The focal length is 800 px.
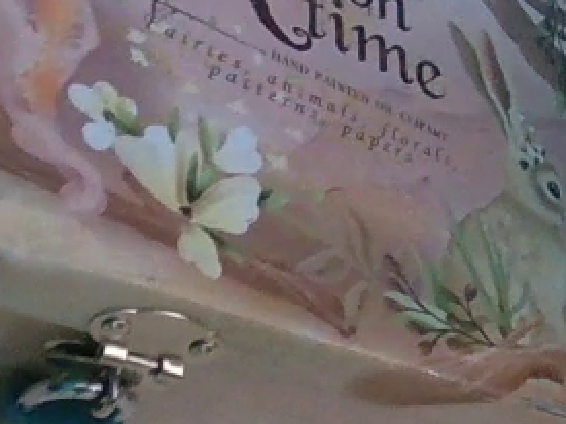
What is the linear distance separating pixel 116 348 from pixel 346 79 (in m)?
0.076

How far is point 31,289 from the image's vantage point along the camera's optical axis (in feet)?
0.377

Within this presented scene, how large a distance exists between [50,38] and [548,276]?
116 mm

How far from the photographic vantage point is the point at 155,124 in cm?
13.4

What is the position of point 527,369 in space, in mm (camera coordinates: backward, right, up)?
(-162, 49, -32)

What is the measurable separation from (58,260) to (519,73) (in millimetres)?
141

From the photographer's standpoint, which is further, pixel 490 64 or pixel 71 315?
pixel 490 64

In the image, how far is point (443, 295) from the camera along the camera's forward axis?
0.157 m

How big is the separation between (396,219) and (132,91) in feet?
0.188

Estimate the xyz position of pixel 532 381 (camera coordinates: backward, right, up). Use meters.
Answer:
(-0.162, 0.050, -0.034)

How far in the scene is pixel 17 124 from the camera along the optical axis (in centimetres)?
11.8

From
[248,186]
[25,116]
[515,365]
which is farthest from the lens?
[515,365]

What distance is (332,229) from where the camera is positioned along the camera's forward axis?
147 millimetres

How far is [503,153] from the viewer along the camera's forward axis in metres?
0.192

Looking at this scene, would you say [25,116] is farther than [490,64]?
No

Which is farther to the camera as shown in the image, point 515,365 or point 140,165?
point 515,365

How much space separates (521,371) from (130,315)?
83 millimetres

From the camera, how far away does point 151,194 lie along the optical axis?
0.415 feet

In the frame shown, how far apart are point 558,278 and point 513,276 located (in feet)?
0.051

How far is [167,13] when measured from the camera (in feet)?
0.482

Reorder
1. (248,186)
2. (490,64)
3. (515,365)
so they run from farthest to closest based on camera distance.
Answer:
(490,64)
(515,365)
(248,186)

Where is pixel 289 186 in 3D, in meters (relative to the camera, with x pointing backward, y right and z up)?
(-0.146, 0.001, 0.004)

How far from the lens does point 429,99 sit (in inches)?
7.24
